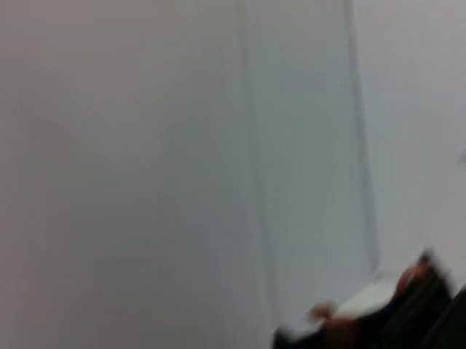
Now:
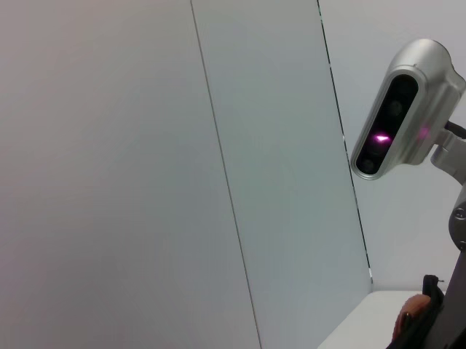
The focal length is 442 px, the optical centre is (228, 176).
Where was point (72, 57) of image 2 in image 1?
[146, 46]
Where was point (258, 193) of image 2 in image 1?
[280, 179]
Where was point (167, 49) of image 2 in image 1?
[220, 45]
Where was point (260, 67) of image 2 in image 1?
[294, 67]
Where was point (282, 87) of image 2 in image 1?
[312, 87]
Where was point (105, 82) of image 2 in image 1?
[169, 69]
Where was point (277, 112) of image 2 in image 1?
[305, 109]
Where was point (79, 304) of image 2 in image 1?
[134, 248]
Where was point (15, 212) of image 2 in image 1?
[95, 168]
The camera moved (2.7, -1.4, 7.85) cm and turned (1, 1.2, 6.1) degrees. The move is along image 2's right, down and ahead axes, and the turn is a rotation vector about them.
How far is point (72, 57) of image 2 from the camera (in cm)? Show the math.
Match in image 1: (146, 46)
Lens distortion: small
Without the rotation = (146, 46) rotated by (-1, -1.2, -6.1) degrees = (124, 64)
Parallax in x = 124 - 72 = 52 px
Pixels from centre = 124 - 228 = -104 px
Depth = (focal length * move right - pixels from centre * move ahead) / parallax = (442 * 2.7 - (-104) * 7.85) / 52 = (1193.4 - (-816.4)) / 52 = 2009.8 / 52 = 38.6 cm
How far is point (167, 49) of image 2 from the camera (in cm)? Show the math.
Match in image 1: (220, 45)
Lens distortion: small
Without the rotation = (220, 45) rotated by (-1, -1.2, -6.1) degrees = (197, 55)
Parallax in x = 197 - 167 = 30 px
Pixels from centre = 197 - 228 = -31 px
Depth = (focal length * move right - pixels from centre * move ahead) / parallax = (442 * 2.7 - (-31) * 7.85) / 30 = (1193.4 - (-243.35)) / 30 = 1436.75 / 30 = 47.9 cm
